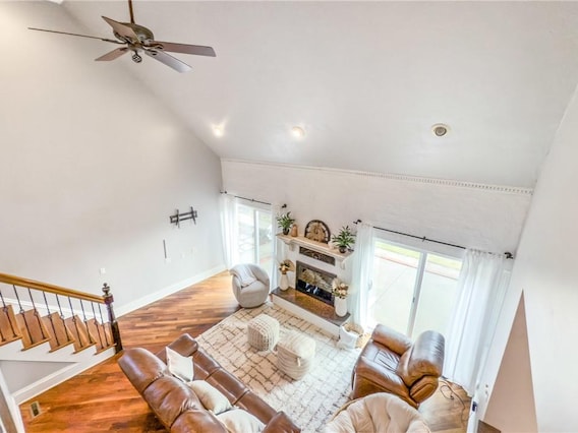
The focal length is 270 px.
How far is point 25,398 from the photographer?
342cm

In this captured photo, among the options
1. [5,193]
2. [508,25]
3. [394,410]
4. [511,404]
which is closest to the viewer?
[508,25]

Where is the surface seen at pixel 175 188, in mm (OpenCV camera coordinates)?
(-2367, -582, 5729)

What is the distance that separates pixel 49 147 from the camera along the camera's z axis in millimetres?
4067

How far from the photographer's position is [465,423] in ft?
11.4

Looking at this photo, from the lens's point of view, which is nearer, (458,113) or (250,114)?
(458,113)

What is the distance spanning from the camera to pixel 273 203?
5701 millimetres

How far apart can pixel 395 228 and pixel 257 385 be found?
3101mm

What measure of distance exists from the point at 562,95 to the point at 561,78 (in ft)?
0.54

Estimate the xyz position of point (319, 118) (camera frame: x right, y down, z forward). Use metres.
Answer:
(0.39, -1.26, 3.50)

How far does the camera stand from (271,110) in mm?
3720

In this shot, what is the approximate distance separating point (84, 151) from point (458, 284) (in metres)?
5.96

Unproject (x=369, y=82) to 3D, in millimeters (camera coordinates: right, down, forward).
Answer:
(798, -1316, 2672)

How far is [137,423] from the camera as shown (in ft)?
10.1

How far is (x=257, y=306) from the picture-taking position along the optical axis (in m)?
5.71

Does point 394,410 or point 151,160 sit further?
point 151,160

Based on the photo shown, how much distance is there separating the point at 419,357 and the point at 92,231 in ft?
17.5

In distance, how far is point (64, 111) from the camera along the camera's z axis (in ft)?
13.4

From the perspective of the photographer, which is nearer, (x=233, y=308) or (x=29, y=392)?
(x=29, y=392)

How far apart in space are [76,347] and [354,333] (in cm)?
414

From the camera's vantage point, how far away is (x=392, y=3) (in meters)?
1.94

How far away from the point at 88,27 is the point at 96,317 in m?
4.59

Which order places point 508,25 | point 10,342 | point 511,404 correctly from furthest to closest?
point 10,342, point 511,404, point 508,25
